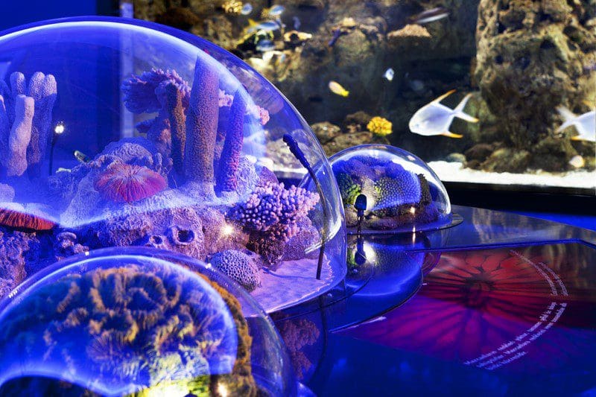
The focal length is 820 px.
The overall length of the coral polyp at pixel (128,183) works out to 15 centimeters.
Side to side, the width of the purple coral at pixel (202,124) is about 7 centimeters.
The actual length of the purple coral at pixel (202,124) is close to 27 centimeters.
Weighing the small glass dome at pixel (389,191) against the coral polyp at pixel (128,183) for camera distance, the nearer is the coral polyp.
